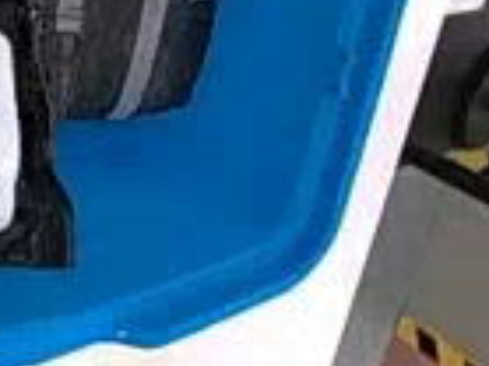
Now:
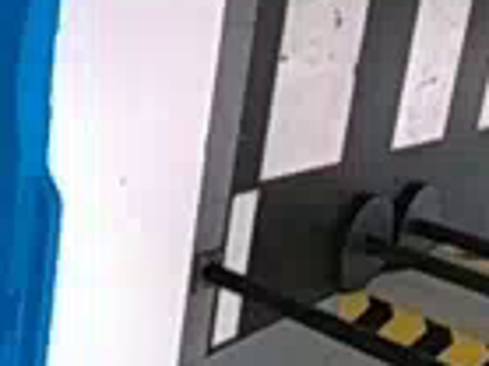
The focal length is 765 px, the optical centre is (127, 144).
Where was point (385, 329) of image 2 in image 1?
out of view
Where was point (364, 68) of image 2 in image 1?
out of view
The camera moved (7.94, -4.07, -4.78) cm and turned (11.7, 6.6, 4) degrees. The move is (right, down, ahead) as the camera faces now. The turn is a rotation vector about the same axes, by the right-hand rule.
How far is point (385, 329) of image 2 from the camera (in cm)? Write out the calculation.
In image 1: out of view, so can't triangulate
Depth by eye: about 234.3 cm
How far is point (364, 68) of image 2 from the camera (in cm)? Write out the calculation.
In image 1: out of view, so can't triangulate
Depth by eye: about 217.5 cm
